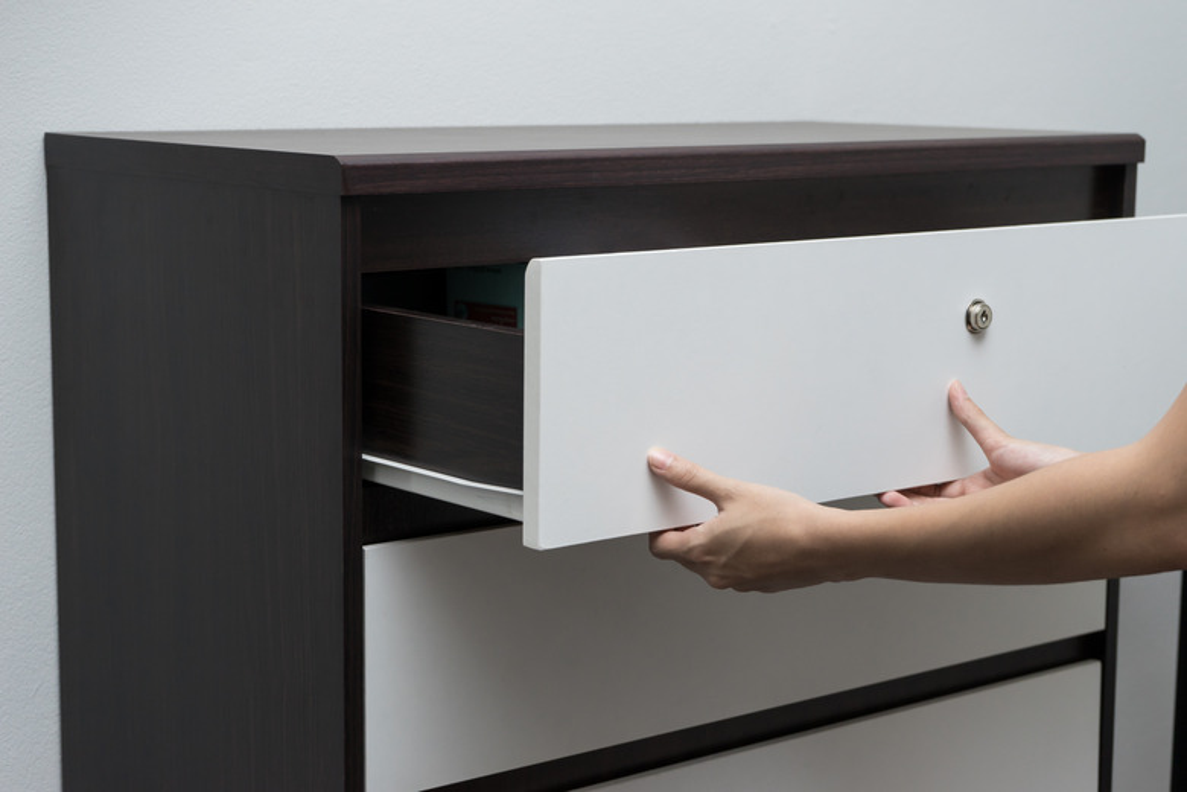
Query: Could you estimate how far the chest of drawers is from the camera? I need it in m. Round it.
Result: 1.7 metres.
Query: What's the spatial distance between the chest of drawers at <396, 581> and the surface at <198, 539>? I need it in m. Round it.
Result: 0.2 metres.
Query: Does the gap between the lens and the surface at <95, 643> exceed 4 metres? (yes/no)
Result: No.
Query: Work out how far the surface at <796, 606> is from the camera's viewpoint. I need it in m. Round it.
Result: 2.0 metres.
